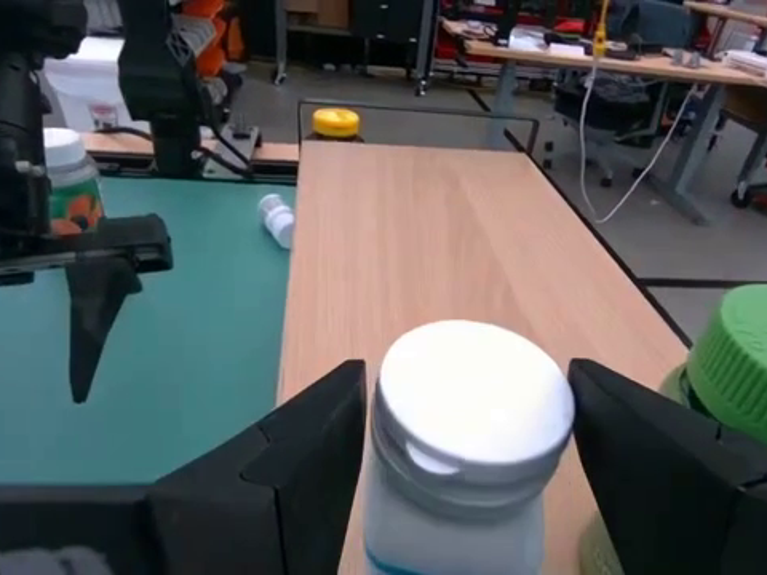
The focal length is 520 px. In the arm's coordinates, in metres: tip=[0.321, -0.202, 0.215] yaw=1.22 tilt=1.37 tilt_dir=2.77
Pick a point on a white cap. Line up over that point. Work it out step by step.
White cap: pixel (472, 384)
Where the gripper would land: (465, 379)
Error right in the image ≈ -0.001 m
Error up in the image ≈ -0.010 m
Image right, in the arm's axes = (cos(yaw), sin(yaw)) = (cos(1.22), sin(1.22)) = (0.344, 0.939)
Image up, in the arm's axes = (-sin(yaw), cos(yaw)) = (-0.939, 0.344)
Move = error right × image right + error up × image up = -0.001 × (0.344, 0.939) + (-0.010) × (-0.939, 0.344) = (0.009, -0.004) m
New position = tip + move = (0.321, -0.202) + (0.009, -0.004) = (0.330, -0.206) m
Distance to move = √(0.009² + (-0.004)²) = 0.010 m
Already lined up (within 0.02 m)? 0.010 < 0.02, so yes
